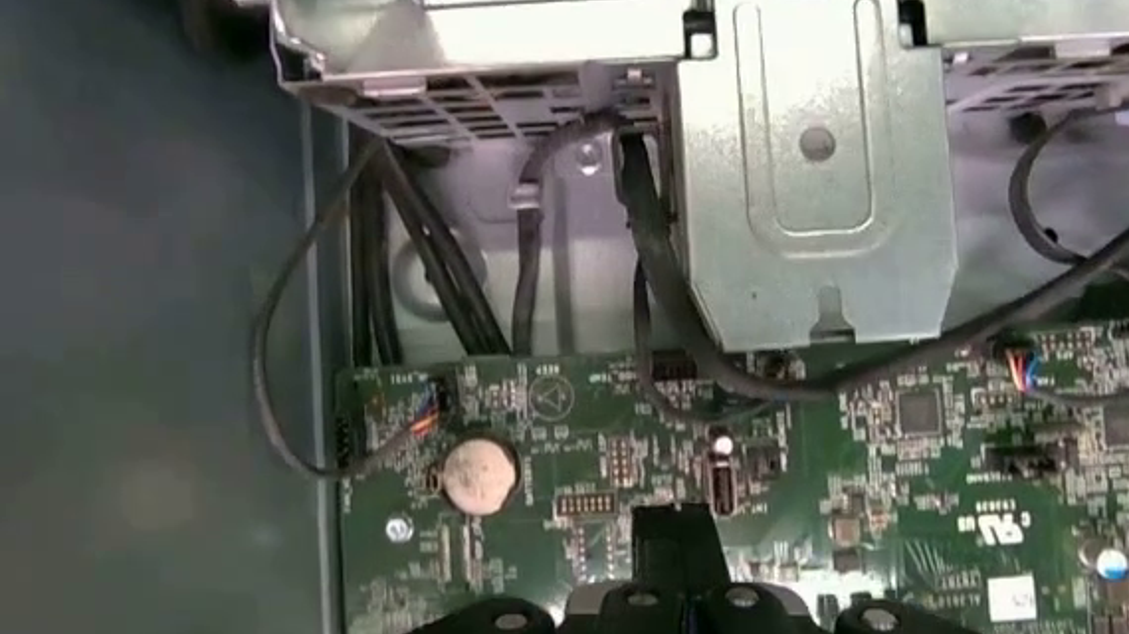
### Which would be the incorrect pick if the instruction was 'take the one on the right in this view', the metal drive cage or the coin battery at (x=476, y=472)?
the coin battery

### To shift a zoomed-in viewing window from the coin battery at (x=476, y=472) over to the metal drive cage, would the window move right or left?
right

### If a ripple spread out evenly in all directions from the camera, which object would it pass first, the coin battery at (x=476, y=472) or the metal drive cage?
the metal drive cage

